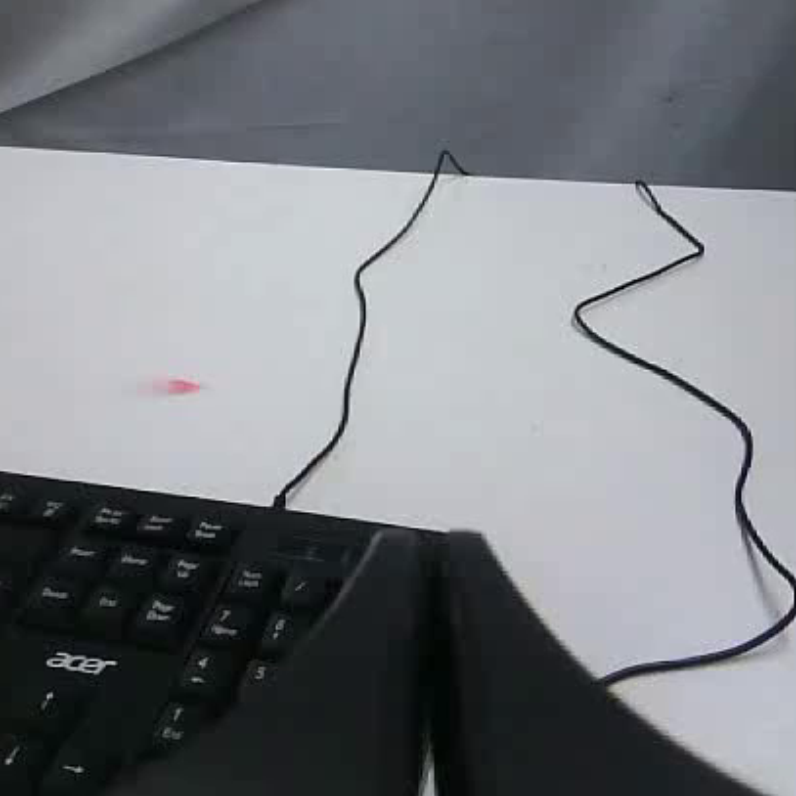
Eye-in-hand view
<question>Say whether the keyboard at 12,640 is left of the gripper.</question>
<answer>yes</answer>
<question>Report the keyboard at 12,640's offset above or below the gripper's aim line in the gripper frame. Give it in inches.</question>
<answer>Down: 4.2 inches.</answer>
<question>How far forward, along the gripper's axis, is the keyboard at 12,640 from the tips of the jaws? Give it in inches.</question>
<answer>6.1 inches.</answer>
